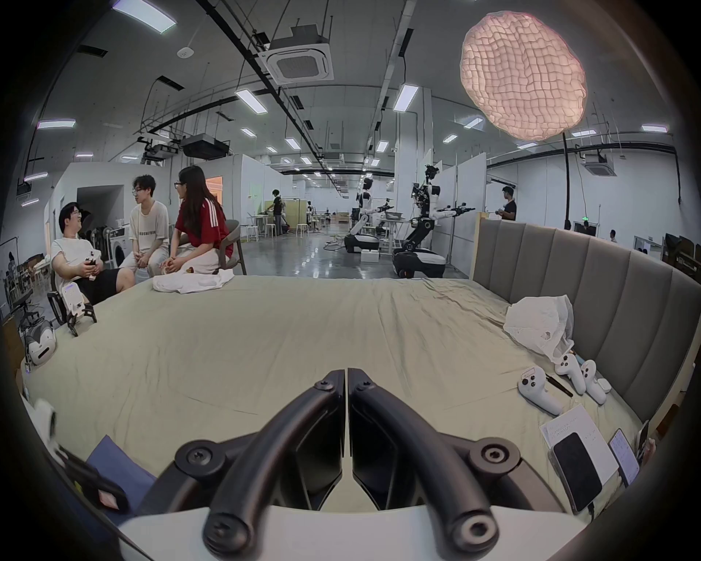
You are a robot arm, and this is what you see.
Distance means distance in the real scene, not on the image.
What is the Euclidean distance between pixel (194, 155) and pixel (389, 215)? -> 660 cm
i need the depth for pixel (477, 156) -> 212 cm
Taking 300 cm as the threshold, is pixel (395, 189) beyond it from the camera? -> yes
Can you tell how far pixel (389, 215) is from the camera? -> 397 cm
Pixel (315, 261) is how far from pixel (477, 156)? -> 302 cm
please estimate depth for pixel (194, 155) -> 470 cm
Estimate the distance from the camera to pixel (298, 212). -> 662 cm
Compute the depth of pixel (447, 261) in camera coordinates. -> 335 cm
